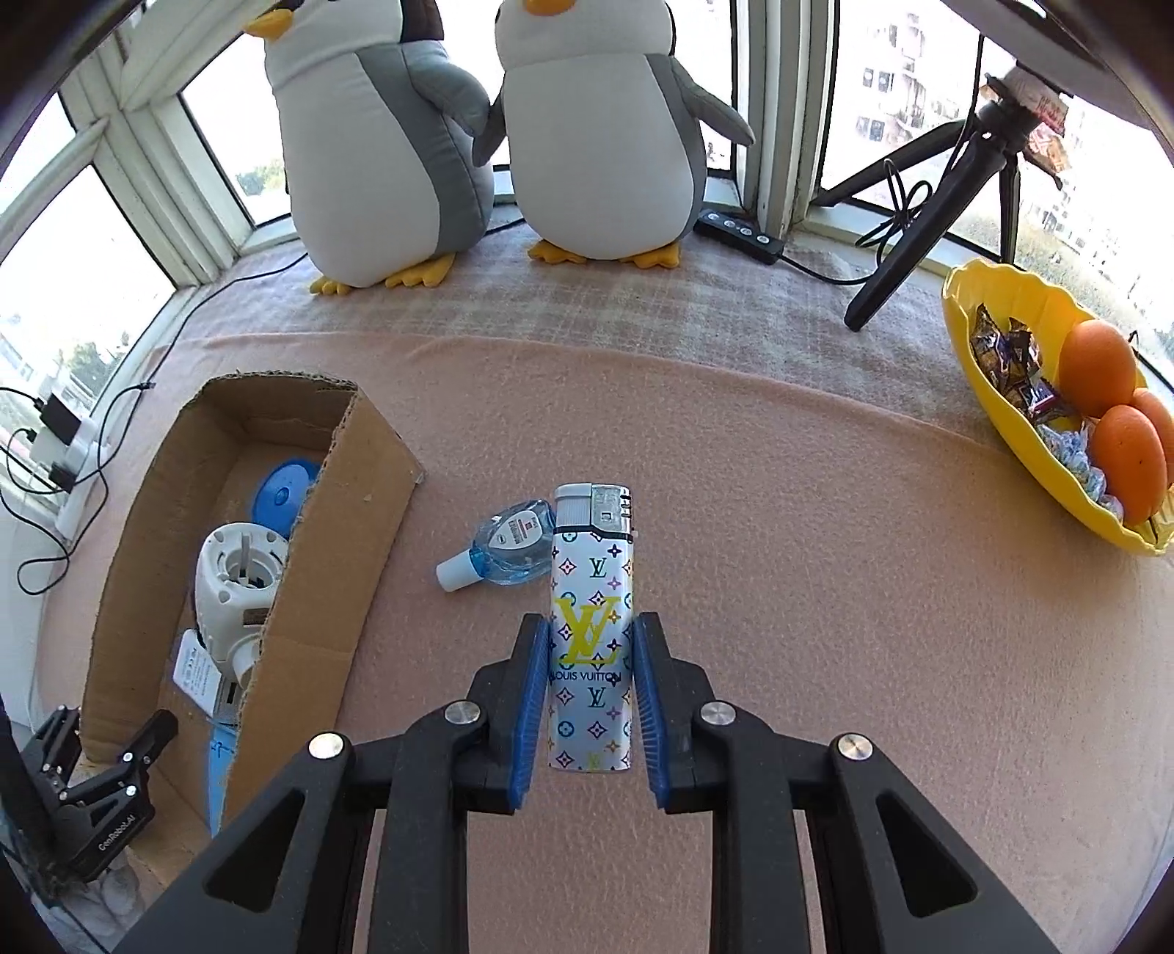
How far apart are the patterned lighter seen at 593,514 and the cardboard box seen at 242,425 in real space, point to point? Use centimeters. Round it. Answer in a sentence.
The 3D distance between the patterned lighter seen at 593,514 and the cardboard box seen at 242,425 comes to 26 centimeters.
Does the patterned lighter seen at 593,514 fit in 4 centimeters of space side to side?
Yes.
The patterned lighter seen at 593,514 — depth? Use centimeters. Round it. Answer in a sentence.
The camera sees the patterned lighter seen at 593,514 at a depth of 12 centimeters.
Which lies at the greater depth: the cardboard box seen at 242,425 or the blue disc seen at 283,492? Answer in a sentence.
Of the pair the cardboard box seen at 242,425 and the blue disc seen at 283,492, the one farther out is the cardboard box.
